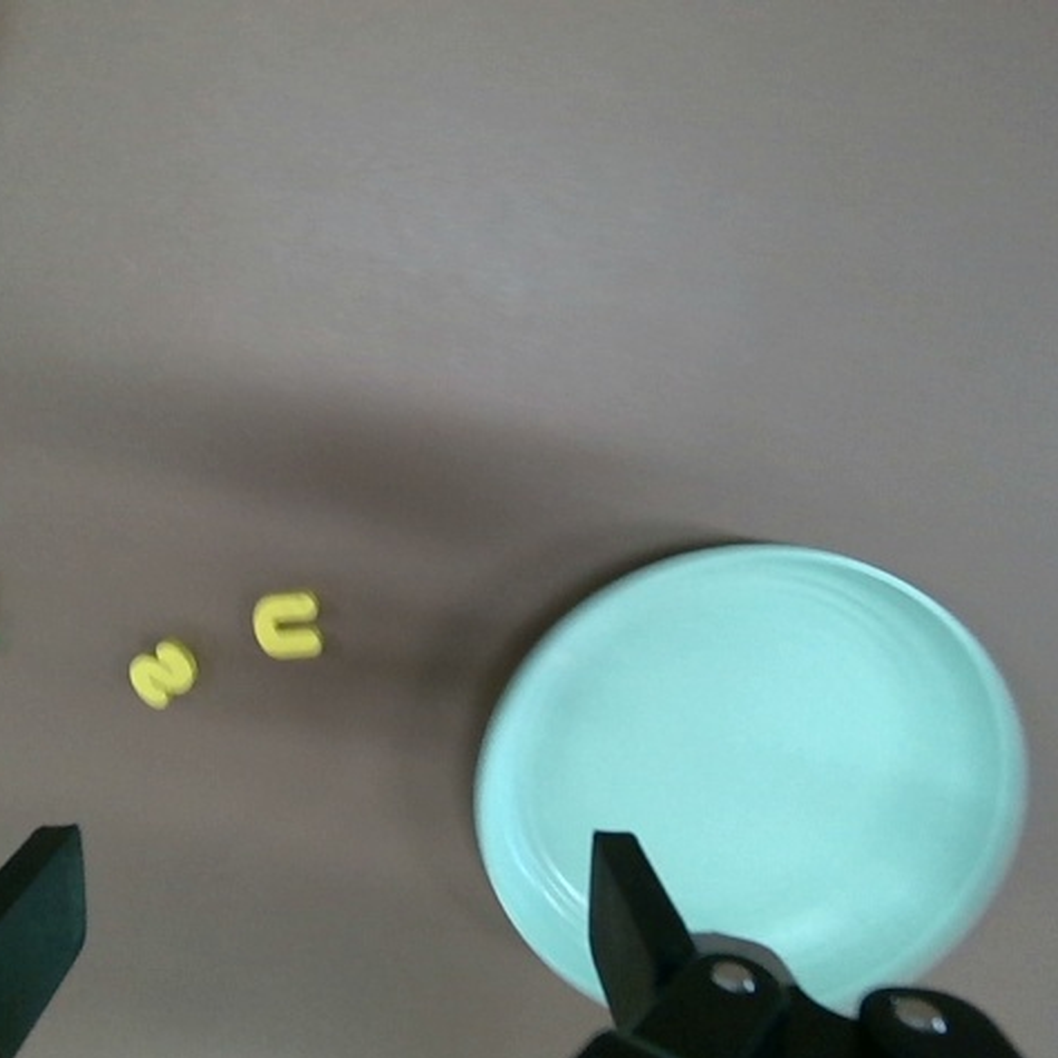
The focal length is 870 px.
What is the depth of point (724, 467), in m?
0.317
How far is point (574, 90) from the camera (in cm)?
29.1
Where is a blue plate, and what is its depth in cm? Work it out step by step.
Pixel: (802, 735)
Edge pixels: (481, 764), (1026, 784)
Size in the image = √((1026 − 481)² + (784 − 764)²) = 545 px
Actual size ≈ 19.9 cm
Distance from the camera = focal length × actual size / size in the image = 870 × 19.9 / 545 = 31.8 cm
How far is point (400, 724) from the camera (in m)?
0.345
